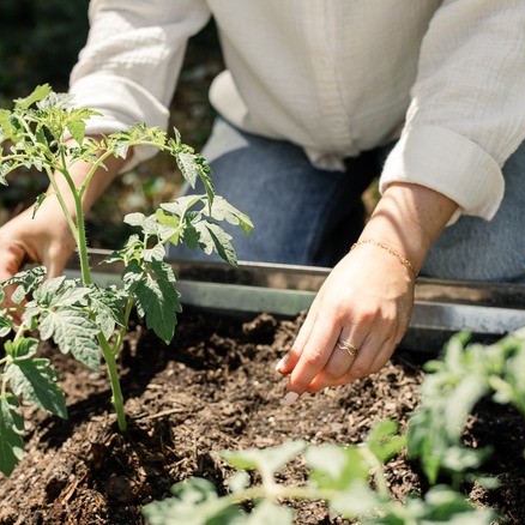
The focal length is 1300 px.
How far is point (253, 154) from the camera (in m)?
1.501
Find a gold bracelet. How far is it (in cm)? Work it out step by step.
Position in the image: (391, 252)
Edge pixels: (361, 239), (417, 272)
Apparent size = sqrt((417 - 361)**2 + (272 - 239)**2) = 65 px
Real size ~ 5.6 cm
Distance = focal length * real size / apparent size = 1300 * 5.6 / 65 = 112.0 cm
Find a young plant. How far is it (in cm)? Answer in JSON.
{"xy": [70, 297], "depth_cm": 98.8}
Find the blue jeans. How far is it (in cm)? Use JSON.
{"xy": [338, 210], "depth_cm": 150.6}
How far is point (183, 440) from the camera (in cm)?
115.7
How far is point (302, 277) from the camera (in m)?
1.260
